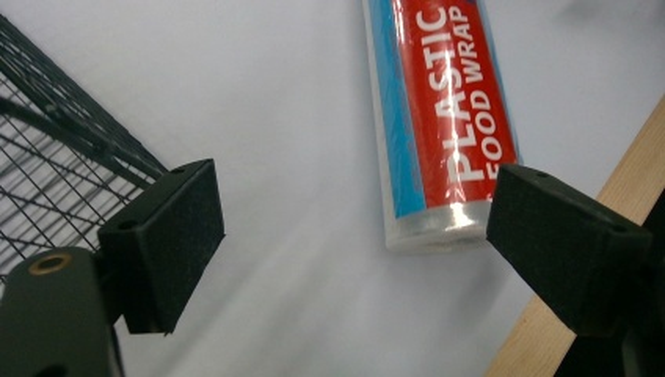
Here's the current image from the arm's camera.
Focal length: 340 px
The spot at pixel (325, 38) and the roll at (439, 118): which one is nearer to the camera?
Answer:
the roll at (439, 118)
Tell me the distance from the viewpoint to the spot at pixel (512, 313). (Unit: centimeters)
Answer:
about 16.1cm
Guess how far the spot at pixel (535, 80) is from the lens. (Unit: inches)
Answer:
about 7.9in
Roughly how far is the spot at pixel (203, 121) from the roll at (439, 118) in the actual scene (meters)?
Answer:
about 0.136m
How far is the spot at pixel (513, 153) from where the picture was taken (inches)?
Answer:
about 5.1in
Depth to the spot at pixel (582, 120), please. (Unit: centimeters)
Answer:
about 19.2cm
